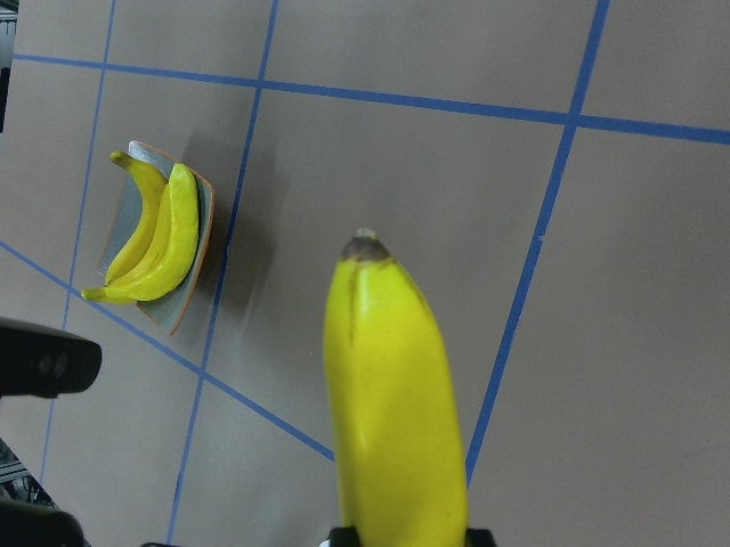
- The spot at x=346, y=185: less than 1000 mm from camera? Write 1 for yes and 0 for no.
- 1
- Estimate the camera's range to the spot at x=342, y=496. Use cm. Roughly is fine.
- 15 cm
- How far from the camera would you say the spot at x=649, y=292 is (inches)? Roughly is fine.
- 16 in
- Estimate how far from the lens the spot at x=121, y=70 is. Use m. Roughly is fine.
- 0.87 m
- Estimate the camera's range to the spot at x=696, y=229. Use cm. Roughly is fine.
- 40 cm
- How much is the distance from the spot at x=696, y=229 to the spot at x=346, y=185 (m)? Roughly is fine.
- 0.34 m
